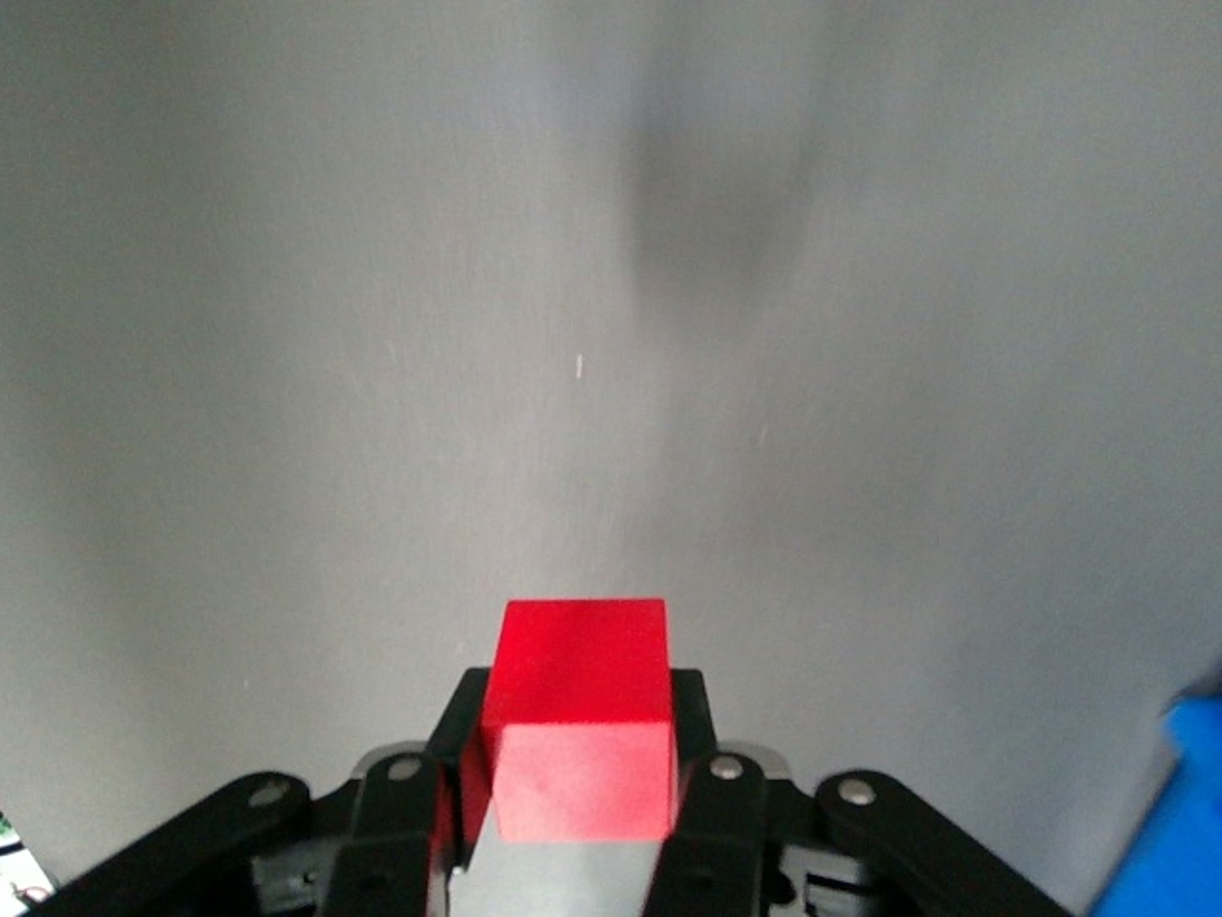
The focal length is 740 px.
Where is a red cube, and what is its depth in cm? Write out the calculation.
Location: (579, 711)
Opposite edges: (576, 599), (580, 838)
Span in pixels = √((580 - 576)² + (838 - 599)²) = 239 px
True span ≈ 4.6 cm
Depth = focal length · true span / span in pixels = 740 · 4.6 / 239 = 14.2 cm
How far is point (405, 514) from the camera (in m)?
0.279
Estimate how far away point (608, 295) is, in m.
0.234
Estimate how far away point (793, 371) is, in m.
0.246
